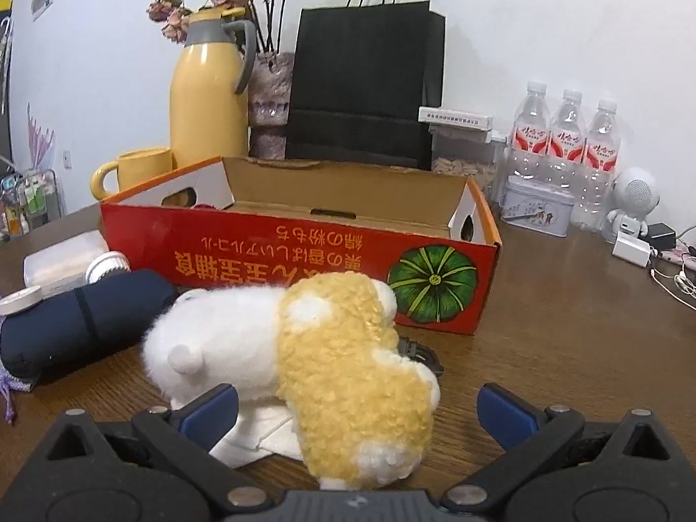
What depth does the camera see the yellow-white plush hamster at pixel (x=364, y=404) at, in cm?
That's 12.2 cm.
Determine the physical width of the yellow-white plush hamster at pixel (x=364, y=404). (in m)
Close to 0.048 m.
